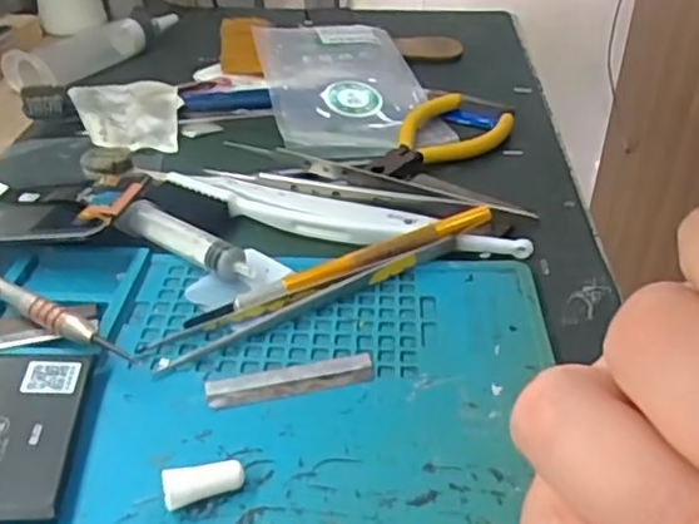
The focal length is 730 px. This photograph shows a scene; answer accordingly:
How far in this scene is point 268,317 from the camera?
276 mm

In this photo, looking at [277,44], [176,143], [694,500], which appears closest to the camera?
[694,500]

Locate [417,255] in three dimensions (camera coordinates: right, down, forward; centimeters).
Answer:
(2.8, -0.3, 30.0)

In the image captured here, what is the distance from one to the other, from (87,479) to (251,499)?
0.050m

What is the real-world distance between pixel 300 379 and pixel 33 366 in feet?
0.289

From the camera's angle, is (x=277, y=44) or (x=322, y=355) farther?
(x=277, y=44)

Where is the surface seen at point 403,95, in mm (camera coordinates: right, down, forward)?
(33, -100, 440)

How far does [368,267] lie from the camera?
29.1cm

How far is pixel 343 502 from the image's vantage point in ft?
0.697

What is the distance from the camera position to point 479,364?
257 mm

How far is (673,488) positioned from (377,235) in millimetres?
221

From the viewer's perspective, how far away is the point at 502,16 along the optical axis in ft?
1.853

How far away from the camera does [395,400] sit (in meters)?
0.245

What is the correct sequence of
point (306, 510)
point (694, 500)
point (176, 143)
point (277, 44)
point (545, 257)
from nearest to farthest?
1. point (694, 500)
2. point (306, 510)
3. point (545, 257)
4. point (176, 143)
5. point (277, 44)

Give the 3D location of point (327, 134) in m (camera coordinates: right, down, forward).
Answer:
(-0.012, -0.068, 0.393)

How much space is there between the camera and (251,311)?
0.276 metres

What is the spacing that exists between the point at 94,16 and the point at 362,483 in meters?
0.459

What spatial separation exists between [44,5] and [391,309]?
1.350 feet

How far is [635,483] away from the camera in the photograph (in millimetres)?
105

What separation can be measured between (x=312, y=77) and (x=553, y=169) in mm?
163

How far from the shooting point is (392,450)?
0.227m

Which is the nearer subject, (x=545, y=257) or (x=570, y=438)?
(x=570, y=438)

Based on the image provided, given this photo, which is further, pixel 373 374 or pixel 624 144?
pixel 624 144
